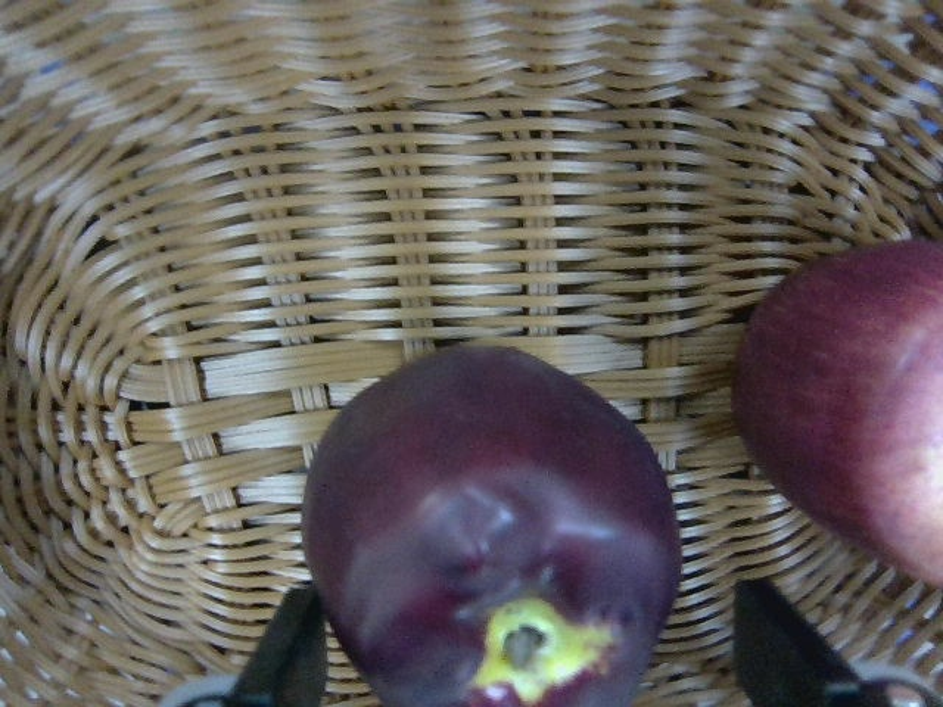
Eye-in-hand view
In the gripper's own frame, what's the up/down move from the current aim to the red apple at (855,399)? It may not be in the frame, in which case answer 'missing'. Around 50 mm up, I think.
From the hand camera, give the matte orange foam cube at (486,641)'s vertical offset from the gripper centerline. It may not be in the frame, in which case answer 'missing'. missing
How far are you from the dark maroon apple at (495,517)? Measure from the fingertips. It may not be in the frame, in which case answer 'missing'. About 58 mm from the dark maroon apple at (495,517).
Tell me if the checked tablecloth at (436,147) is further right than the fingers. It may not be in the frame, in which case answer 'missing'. missing
